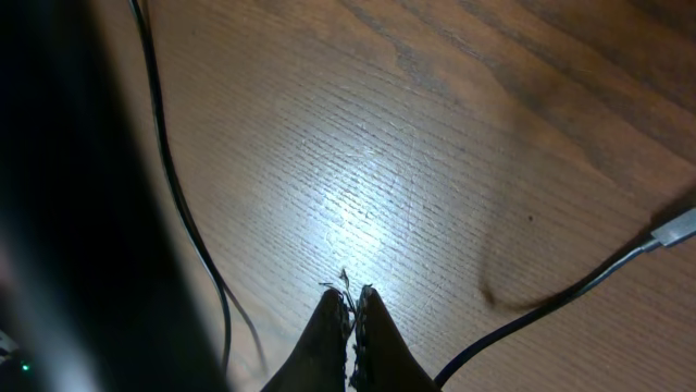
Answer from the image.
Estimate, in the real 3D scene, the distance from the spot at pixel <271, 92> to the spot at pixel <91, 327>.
approximately 28 centimeters

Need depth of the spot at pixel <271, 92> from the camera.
approximately 19 centimeters

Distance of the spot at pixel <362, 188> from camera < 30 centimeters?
yes

